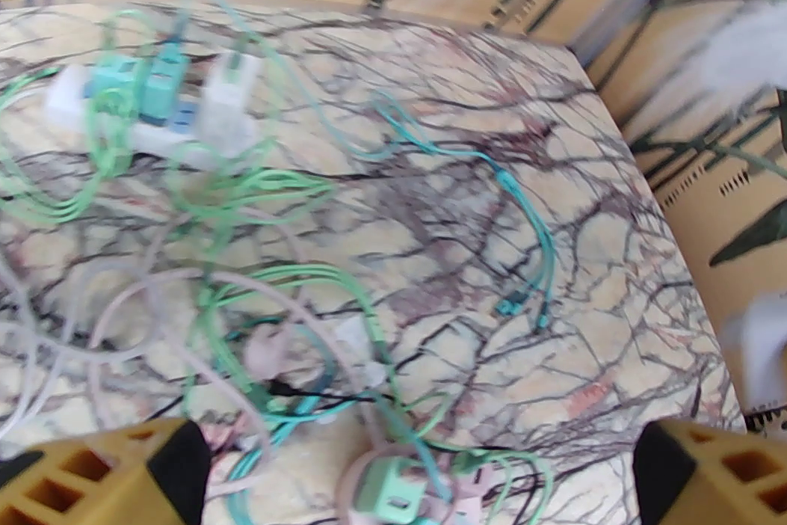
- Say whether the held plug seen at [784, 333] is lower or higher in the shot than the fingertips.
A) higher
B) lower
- A) higher
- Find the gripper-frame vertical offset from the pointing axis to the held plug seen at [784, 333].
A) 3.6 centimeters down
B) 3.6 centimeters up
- A) 3.6 centimeters down
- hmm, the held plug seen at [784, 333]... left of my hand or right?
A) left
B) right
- B) right
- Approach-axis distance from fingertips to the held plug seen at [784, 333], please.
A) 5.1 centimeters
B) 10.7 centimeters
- A) 5.1 centimeters
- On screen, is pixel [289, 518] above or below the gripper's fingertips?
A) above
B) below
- B) below
